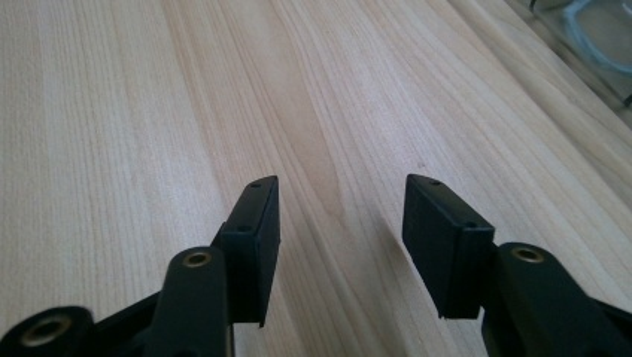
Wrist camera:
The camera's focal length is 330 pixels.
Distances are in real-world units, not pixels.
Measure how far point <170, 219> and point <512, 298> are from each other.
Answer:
10.9 cm
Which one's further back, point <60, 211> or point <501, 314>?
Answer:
point <60, 211>
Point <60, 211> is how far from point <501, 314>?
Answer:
14.7 cm
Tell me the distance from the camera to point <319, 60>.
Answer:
15.0 cm
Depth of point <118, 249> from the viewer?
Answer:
11.6 cm
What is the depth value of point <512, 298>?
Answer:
5.8 cm
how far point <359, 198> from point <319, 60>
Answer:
7.0 cm
